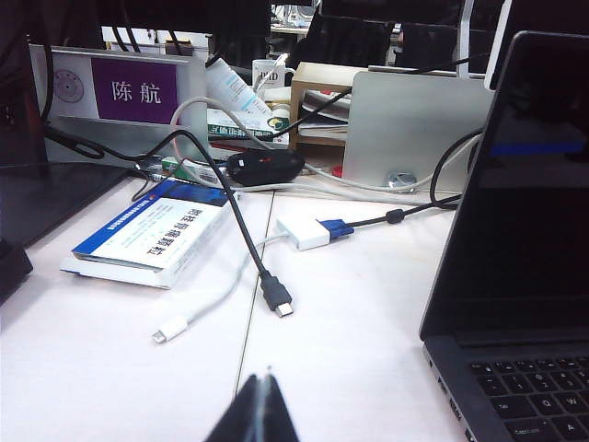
Left/right offset of the blue-and-white book with respect to the end effector?
[A] 0.137 m to the left
[B] 0.137 m to the right
[A] 0.137 m to the left
How far does the hand need to go straight ahead to be even with the blue-and-white book?
[A] 0.199 m
[B] 0.280 m
[B] 0.280 m
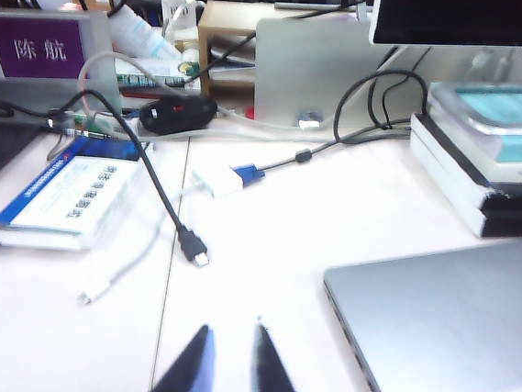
Left/right offset of the blue-and-white booklet at (x=64, y=194) with respect to the end effector?
[A] 0.204 m to the left
[B] 0.204 m to the right
[A] 0.204 m to the left
How far does the hand need to go straight ahead to be even with the blue-and-white booklet at (x=64, y=194)?
[A] 0.291 m
[B] 0.150 m
[A] 0.291 m
